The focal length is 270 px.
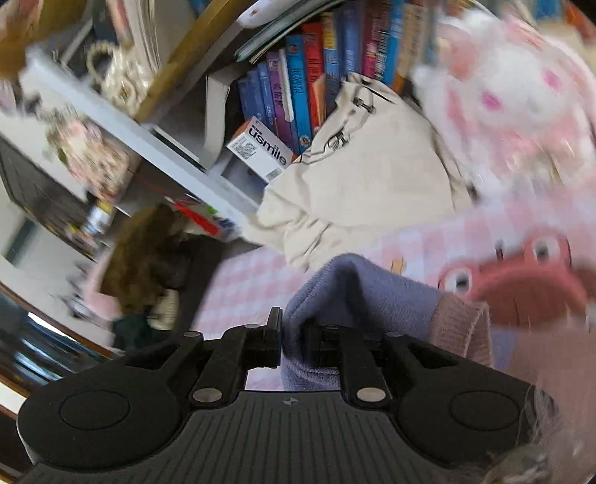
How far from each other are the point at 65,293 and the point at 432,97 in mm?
2836

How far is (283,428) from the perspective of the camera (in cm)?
4.6

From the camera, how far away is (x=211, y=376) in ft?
0.209

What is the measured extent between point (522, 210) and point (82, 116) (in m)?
0.669

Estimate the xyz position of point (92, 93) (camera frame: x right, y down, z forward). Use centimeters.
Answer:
(-31.4, -25.0, 31.3)

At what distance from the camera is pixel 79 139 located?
1.301 feet

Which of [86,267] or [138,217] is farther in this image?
[86,267]

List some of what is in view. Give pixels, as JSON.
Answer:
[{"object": "soft lavender-blue knitted garment", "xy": [354, 290]}]

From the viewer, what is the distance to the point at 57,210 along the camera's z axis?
59.42 inches

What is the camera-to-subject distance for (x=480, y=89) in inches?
6.08

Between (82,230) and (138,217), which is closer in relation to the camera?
(138,217)

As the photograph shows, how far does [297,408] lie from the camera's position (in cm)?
5.3

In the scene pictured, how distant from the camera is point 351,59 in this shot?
0.284 meters

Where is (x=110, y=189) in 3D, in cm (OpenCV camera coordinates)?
(-36.8, -12.1, 48.3)

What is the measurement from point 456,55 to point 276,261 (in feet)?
1.317

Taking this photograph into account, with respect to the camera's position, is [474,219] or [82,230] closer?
[474,219]

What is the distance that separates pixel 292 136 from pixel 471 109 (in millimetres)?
284

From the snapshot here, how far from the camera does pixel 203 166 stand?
444 millimetres
